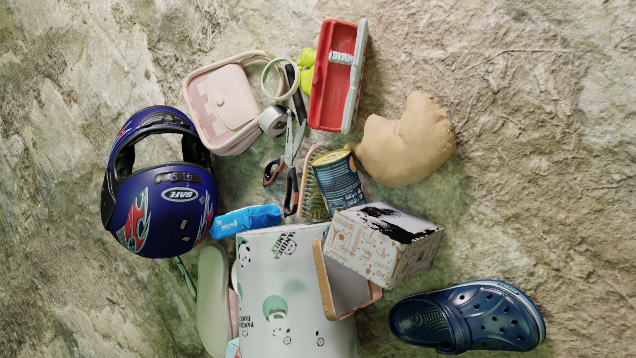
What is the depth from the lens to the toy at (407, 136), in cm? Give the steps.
Opposite edges: (367, 173), (441, 106)
Physical size across the line of sight ≈ 17.0 cm
Size in pixels = √((441 - 367)² + (173 - 106)²) = 100 px
Focal length ≈ 460 px
Distance = focal length × physical size / size in pixels = 460 × 17.0 / 100 = 78.2 cm
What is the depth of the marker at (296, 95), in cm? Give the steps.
Opposite edges: (288, 64), (303, 120)
Physical size across the line of sight ≈ 11.8 cm
Size in pixels = √((303 - 288)² + (120 - 64)²) = 58 px
Distance = focal length × physical size / size in pixels = 460 × 11.8 / 58 = 93.6 cm
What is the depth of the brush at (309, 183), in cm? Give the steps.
Opposite edges: (313, 145), (313, 219)
Physical size across the line of sight ≈ 14.4 cm
Size in pixels = 219 - 145 = 74 px
Distance = focal length × physical size / size in pixels = 460 × 14.4 / 74 = 89.5 cm
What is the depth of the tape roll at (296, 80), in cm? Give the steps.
Opposite edges: (280, 57), (280, 101)
Physical size across the line of sight ≈ 8.7 cm
Size in pixels = 101 - 57 = 44 px
Distance = focal length × physical size / size in pixels = 460 × 8.7 / 44 = 91.0 cm
